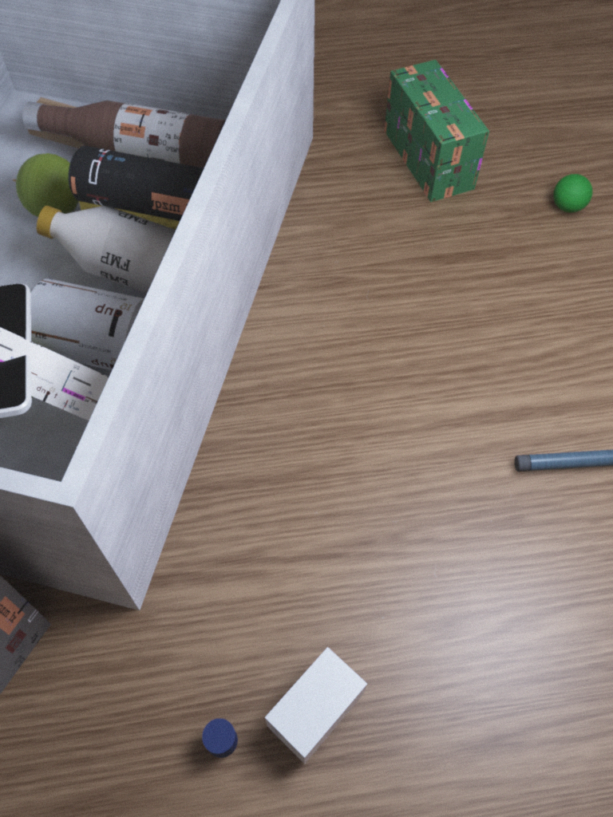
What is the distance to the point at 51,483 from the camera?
0.47m

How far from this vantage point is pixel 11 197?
0.90 metres

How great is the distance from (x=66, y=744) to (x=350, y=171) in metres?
0.67

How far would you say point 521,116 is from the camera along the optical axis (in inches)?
38.27

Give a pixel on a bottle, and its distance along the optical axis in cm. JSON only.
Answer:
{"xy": [131, 129], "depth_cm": 84.2}

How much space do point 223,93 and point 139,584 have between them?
0.58 m

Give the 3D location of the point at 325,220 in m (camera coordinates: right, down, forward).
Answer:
(0.021, -0.213, 0.883)

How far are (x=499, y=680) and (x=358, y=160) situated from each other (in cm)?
60.6

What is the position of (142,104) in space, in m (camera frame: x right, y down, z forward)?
(-0.202, -0.373, 0.958)

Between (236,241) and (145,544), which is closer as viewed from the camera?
(145,544)

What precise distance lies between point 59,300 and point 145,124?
242 mm

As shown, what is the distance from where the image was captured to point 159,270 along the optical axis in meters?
0.56

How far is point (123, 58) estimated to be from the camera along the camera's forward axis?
90.6 cm

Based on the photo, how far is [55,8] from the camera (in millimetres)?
871

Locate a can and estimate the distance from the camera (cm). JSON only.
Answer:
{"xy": [132, 182], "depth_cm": 73.0}

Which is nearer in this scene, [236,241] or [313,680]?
[313,680]

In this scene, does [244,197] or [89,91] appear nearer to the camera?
[244,197]

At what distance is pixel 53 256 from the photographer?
0.85 m

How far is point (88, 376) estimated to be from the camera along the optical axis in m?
0.59
